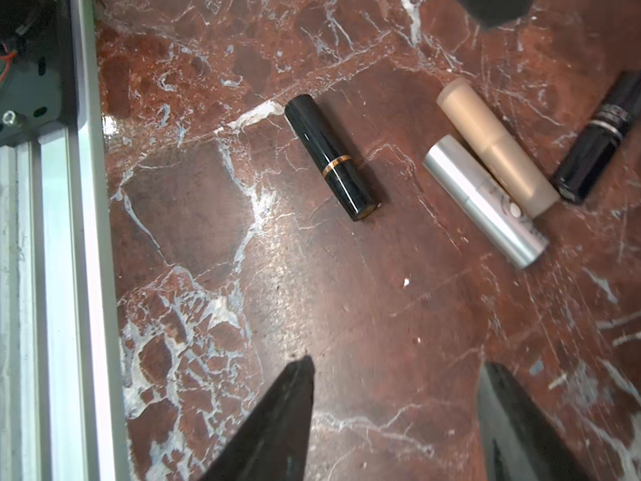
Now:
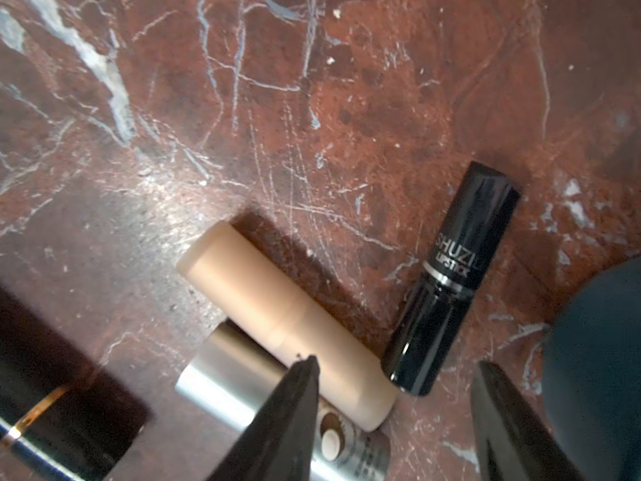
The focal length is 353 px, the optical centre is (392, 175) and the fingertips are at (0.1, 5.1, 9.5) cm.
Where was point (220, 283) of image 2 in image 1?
[462, 105]
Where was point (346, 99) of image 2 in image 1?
[540, 37]
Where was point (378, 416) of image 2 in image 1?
[542, 208]
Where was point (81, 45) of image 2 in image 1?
out of view
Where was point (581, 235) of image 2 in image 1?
out of view
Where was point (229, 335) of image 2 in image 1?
[454, 143]
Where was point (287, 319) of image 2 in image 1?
[493, 134]
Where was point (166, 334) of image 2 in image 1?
[408, 150]
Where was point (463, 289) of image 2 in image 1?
[616, 131]
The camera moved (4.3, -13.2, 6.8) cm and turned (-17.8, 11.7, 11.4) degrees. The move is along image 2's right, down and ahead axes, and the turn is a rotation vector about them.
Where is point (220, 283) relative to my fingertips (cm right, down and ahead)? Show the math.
In image 1: (462, 105)
Lens distortion: small
Corrected for the turn = (462, 105) rotated by (17.8, -11.7, -11.4) degrees = (364, -25)
Parallax in y = -25 − 283 = -308 px
Pixels from centre = -25 − 175 = -200 px
Depth = (focal length × move down − pixels from centre × move ahead) ÷ parallax = (353 × (-13.2) − (-200) × 6.8) ÷ (-308) = (-4659.6 − (-1360)) ÷ (-308) = -3299.6 ÷ (-308) = 10.7 cm
Right of the camera ≈ -5.2 cm
Down from the camera ≈ 3.1 cm
Offset = (right, down, depth) − fingertips = (-5.2, 3.1, 10.7) − (0.1, 5.1, 9.5) = (-5.3, -2.0, 1.2) cm
Between the fingers? no
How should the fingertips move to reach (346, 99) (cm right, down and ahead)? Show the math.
In image 1: (540, 37)
Lens distortion: small, but non-square pixels can throw off triangulation
Depth by eye ≈ 12.8 cm
Right of the camera ≈ -1.7 cm
Down from the camera ≈ -2.6 cm
Offset = (right, down, depth) − fingertips = (-1.7, -2.6, 12.8) − (0.1, 5.1, 9.5) = (-1.8, -7.7, 3.3) cm
Between the fingers? no
